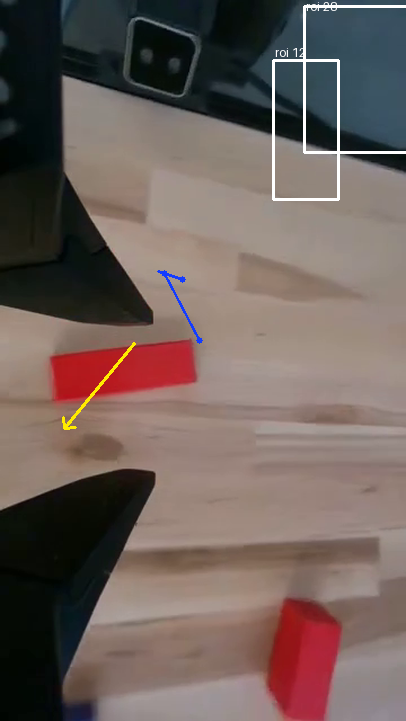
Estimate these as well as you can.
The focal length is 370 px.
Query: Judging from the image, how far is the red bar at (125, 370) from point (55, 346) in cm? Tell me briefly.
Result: 4.7 cm or so.
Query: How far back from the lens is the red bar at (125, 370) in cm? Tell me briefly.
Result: The red bar at (125, 370) sits about 23.1 cm away.
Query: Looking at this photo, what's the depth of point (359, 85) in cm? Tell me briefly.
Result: 31.3 cm.
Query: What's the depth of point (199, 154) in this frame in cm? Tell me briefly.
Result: 26.6 cm.
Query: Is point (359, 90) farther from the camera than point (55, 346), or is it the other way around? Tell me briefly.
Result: Probably point (359, 90).
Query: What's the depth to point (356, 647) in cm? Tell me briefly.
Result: I'd say 27.4 cm.
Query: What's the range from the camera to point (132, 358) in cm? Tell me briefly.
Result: Depth: 23.3 cm.
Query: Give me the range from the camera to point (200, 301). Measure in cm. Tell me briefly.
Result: Approximately 25.9 cm.
